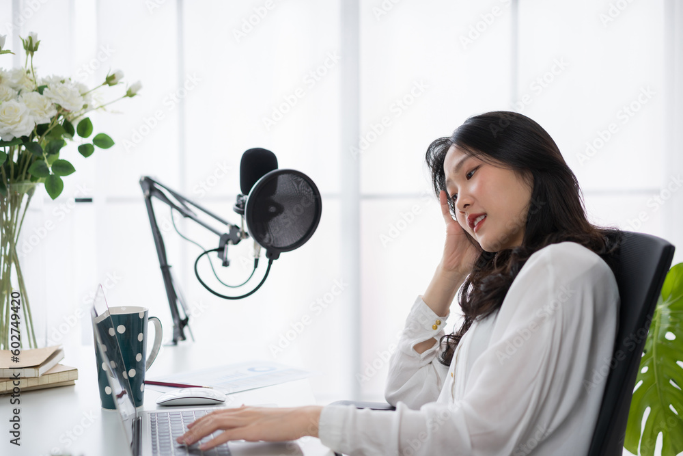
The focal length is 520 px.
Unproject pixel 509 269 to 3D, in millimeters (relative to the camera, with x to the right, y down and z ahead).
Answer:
(324, 79, 999)

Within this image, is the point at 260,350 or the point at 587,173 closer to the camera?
the point at 260,350

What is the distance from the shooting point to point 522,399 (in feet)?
2.60

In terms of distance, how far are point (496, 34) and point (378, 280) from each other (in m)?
1.34

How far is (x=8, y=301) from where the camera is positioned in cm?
114

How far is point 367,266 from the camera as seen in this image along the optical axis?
8.45 ft

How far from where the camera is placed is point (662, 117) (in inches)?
101

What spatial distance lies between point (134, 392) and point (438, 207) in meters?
1.84

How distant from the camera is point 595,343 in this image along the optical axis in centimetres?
84

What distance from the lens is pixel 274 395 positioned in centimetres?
110

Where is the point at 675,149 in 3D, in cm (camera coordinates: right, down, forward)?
(165, -39, 256)

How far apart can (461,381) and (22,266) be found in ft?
3.21

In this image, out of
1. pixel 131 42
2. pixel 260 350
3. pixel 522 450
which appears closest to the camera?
pixel 522 450

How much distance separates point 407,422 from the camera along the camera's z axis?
0.79 metres

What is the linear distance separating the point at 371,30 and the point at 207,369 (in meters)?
1.85

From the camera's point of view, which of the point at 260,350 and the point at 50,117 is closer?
the point at 50,117

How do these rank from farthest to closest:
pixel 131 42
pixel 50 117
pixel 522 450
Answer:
1. pixel 131 42
2. pixel 50 117
3. pixel 522 450

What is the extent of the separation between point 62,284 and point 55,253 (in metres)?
0.15

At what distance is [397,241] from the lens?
8.45ft

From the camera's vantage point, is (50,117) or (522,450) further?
(50,117)

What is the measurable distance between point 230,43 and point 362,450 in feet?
7.14

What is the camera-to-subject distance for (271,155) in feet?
3.67

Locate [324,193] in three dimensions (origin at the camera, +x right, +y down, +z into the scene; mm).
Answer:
(-86, -172, 2555)
